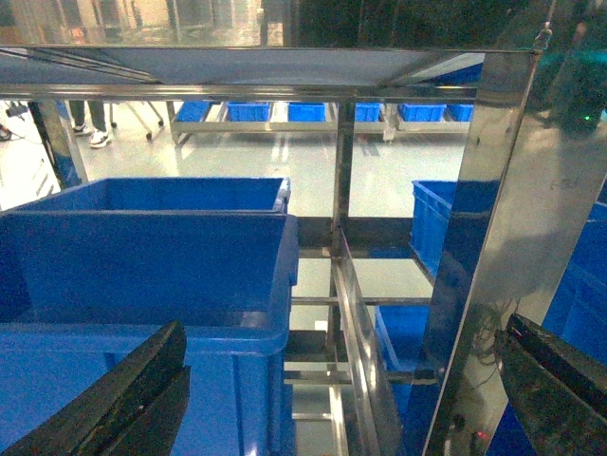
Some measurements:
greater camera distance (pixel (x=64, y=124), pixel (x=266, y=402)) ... pixel (x=64, y=124)
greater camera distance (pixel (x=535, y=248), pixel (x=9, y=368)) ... pixel (x=9, y=368)
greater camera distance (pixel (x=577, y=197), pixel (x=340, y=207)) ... pixel (x=340, y=207)
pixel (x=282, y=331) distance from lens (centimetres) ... 29.9
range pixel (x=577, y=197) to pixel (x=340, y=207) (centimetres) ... 81.3
